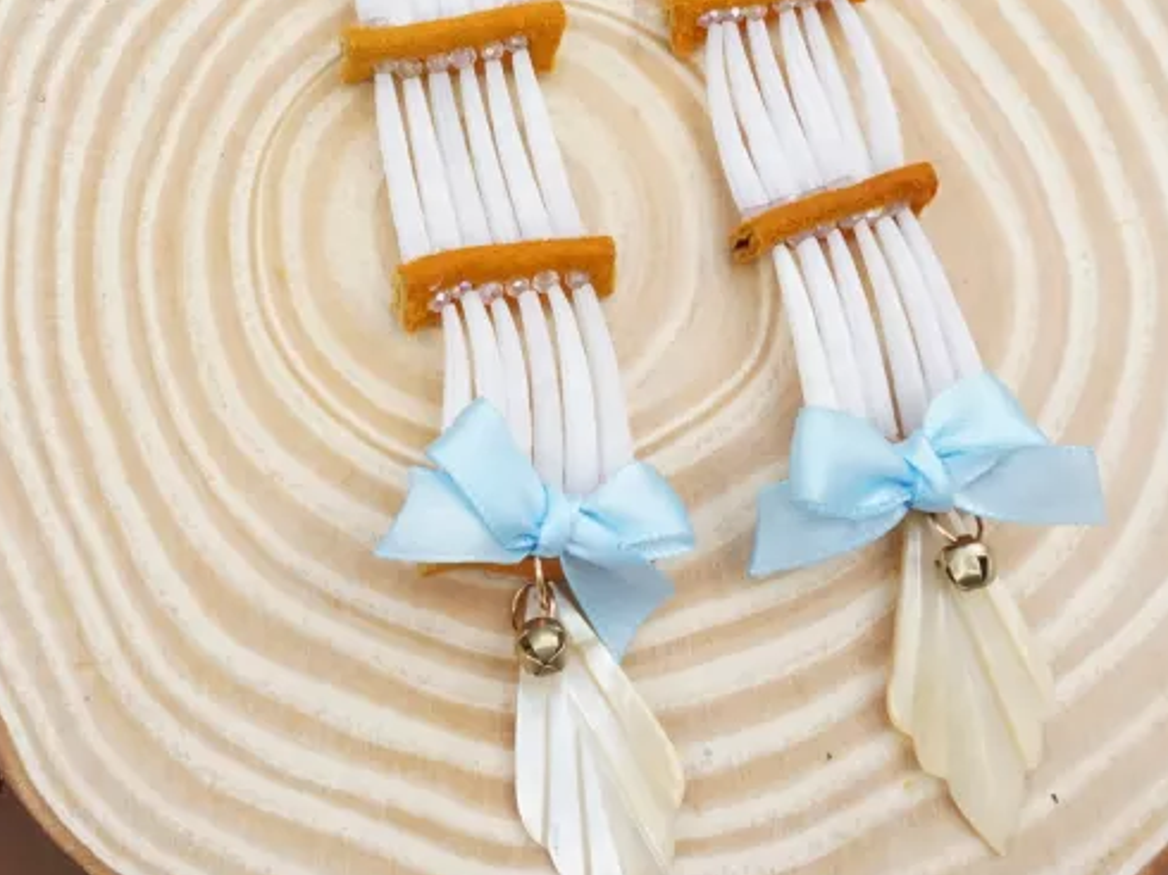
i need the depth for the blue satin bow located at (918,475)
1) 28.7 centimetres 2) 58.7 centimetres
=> 1)
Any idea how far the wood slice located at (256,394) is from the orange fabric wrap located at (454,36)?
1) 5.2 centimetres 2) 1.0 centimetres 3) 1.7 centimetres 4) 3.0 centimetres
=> 1)
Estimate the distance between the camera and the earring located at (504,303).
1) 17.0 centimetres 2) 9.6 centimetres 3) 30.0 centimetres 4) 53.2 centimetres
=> 3)
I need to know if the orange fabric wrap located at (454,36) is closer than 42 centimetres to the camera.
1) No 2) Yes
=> 2)
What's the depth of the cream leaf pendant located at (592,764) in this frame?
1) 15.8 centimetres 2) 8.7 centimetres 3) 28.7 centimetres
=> 3)
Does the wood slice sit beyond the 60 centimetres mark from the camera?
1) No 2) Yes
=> 1)
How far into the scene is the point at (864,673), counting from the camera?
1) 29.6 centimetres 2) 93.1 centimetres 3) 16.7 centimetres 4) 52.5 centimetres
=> 1)
